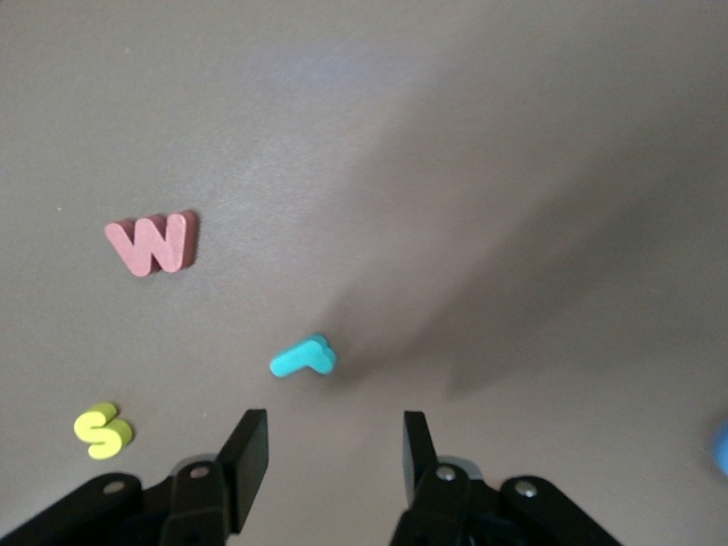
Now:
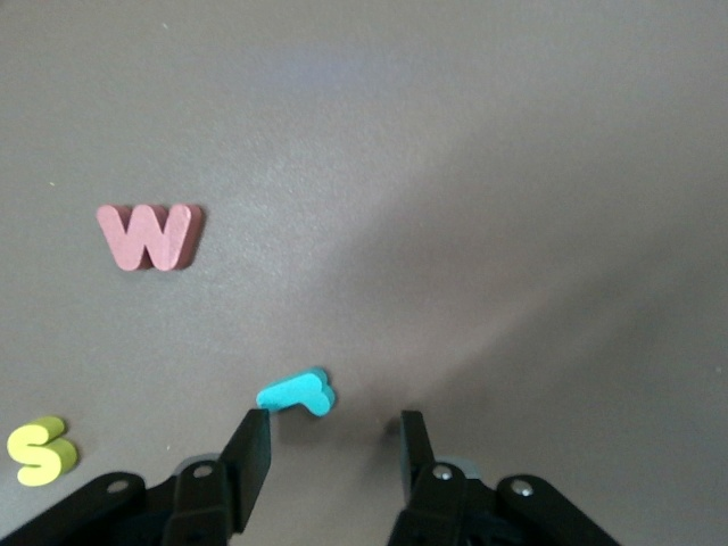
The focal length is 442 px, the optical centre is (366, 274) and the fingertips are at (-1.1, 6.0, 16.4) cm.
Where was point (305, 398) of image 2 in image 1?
[310, 361]
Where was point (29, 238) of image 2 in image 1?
[50, 259]
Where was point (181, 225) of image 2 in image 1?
[179, 232]
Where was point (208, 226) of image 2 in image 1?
[203, 228]
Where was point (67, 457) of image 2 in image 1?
[125, 433]
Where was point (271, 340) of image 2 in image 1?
[274, 316]
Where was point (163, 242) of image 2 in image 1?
[166, 248]
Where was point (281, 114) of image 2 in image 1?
[249, 118]
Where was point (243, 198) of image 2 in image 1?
[229, 199]
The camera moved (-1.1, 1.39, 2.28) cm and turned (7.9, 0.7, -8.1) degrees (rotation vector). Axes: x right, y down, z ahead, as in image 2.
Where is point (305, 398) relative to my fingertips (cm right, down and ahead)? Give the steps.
Same point in image 1: (310, 361)
Lens distortion: small
With the camera's turn undone = (310, 361) rotated by (-7.9, -0.7, 8.1) degrees = (286, 417)
Disparity in x = 286 - 305 = -19 px
Pixels from centre = 286 - 366 = -80 px
Depth = (focal length * move right - pixels from centre * move ahead) / disparity = (442 * (-1.1) - (-80) * 2.28) / (-19) = (-486.2 - (-182.4)) / (-19) = -303.8 / (-19) = 16.0 cm
Right of the camera = (x - centre x) * depth / focal length = (305 - 366) * 16.0 / 442 = -2.2 cm
Down from the camera = (y - centre y) * depth / focal length = (398 - 274) * 16.0 / 442 = 4.5 cm
From the fingertips = (right, down, depth) - fingertips = (-2.2, 4.5, 16.0) - (-1.1, 6.0, 16.4) = (-1.1, -1.5, -0.4) cm
Between the fingers? maybe
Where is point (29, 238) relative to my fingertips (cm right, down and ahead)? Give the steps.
Same point in image 1: (50, 259)
Lens distortion: small
With the camera's turn undone = (50, 259) rotated by (-7.9, -0.7, 8.1) degrees = (43, 275)
Disparity in y = 275 - 238 = 37 px
Pixels from centre = 275 - 274 = 1 px
Depth = (focal length * move down - pixels from centre * move ahead) / disparity = (442 * 1.39 - 1 * 2.28) / 37 = (614.38 - 2.28) / 37 = 612.1 / 37 = 16.5 cm
Right of the camera ≈ -12.8 cm
Down from the camera ≈ -1.4 cm
From the fingertips = (right, down, depth) - fingertips = (-12.8, -1.4, 16.5) - (-1.1, 6.0, 16.4) = (-11.7, -7.4, 0.1) cm
Between the fingers? no
